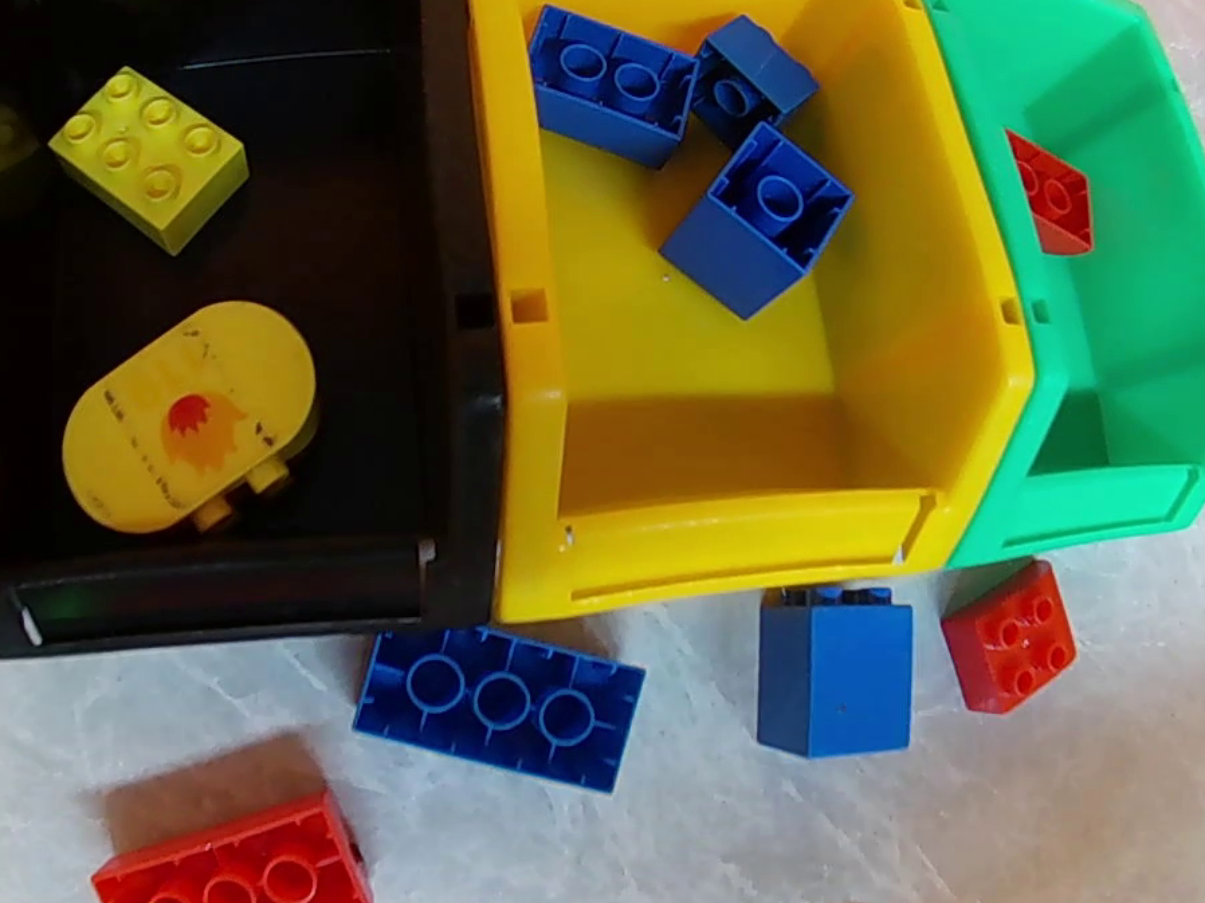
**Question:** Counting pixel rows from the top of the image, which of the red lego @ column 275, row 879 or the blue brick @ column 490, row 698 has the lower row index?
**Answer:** The blue brick

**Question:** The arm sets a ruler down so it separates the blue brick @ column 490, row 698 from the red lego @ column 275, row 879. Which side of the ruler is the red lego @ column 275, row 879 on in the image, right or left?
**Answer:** Left

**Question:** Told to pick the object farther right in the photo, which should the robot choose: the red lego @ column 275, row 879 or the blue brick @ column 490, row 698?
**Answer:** The blue brick

